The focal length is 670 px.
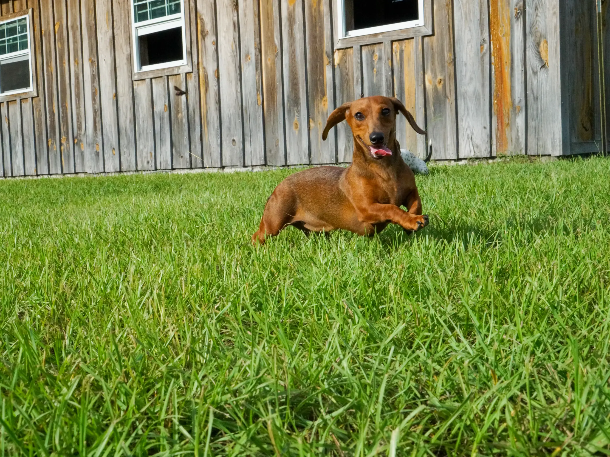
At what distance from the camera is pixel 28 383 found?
55.0 inches

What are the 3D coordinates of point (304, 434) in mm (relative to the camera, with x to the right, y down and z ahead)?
(0, 361, 1166)

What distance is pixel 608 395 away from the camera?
111 centimetres

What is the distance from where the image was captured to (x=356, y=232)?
3151 millimetres

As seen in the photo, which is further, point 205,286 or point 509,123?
point 509,123

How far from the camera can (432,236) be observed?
284cm

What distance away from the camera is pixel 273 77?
8707 mm

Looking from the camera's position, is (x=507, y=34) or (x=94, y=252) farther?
(x=507, y=34)

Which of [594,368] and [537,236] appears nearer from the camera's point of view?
[594,368]

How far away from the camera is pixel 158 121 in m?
9.85

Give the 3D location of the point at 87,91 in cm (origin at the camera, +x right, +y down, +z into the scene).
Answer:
(-347, -218, 1056)

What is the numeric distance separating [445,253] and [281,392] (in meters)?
1.37

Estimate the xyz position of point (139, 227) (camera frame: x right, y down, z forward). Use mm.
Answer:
(-961, -7, 3859)

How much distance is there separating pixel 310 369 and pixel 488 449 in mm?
440

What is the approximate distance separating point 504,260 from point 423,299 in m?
0.52

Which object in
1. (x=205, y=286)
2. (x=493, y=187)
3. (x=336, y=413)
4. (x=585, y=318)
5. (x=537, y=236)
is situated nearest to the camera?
(x=336, y=413)

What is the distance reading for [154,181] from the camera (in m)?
8.03

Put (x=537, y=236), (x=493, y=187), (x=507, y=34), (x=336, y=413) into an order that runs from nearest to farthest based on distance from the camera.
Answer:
(x=336, y=413), (x=537, y=236), (x=493, y=187), (x=507, y=34)

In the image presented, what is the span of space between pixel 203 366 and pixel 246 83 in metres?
7.87

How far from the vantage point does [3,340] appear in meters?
1.74

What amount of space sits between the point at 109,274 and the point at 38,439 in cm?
142

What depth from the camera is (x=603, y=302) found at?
181 cm

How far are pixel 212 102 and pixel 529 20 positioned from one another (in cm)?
435
